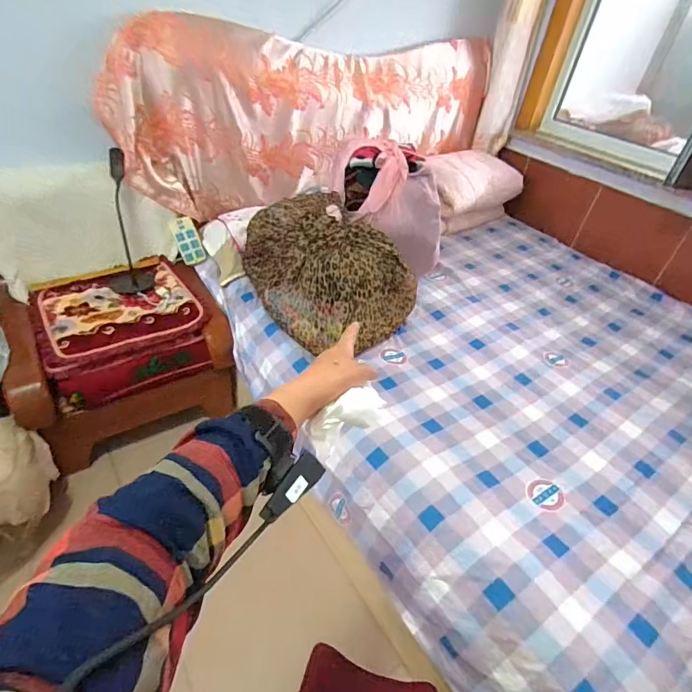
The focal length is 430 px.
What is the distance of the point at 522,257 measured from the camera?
1.963 metres

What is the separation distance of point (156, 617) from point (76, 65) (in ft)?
6.450

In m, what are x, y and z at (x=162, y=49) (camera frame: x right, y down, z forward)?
(-0.603, -0.975, 1.406)

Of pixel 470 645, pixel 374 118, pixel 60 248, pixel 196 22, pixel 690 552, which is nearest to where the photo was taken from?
pixel 470 645

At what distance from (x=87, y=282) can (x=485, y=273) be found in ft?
5.183

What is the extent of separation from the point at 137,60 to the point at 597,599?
1965 millimetres

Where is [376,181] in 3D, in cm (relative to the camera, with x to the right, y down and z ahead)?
(10.9, -58.6, 152.2)

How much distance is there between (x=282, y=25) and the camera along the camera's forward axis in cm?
164.5

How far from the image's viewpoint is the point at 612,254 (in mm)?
2137

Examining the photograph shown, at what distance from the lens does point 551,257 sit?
1.997 m

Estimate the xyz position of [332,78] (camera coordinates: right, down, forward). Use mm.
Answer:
(-55, -1109, 1774)

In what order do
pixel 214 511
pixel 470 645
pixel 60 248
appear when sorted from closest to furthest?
1. pixel 214 511
2. pixel 470 645
3. pixel 60 248

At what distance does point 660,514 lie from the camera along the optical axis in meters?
1.067

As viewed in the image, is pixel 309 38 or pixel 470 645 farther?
pixel 309 38

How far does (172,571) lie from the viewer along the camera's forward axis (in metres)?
0.271

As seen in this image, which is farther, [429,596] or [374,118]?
[374,118]

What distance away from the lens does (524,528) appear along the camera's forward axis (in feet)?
3.256

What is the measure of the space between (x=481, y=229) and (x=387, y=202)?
828mm

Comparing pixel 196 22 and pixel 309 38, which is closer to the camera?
pixel 196 22

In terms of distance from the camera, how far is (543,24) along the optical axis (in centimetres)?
191.1

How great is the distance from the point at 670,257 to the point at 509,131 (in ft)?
3.238

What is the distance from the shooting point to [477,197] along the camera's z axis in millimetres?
2017

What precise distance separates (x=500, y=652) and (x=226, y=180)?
1.762 m
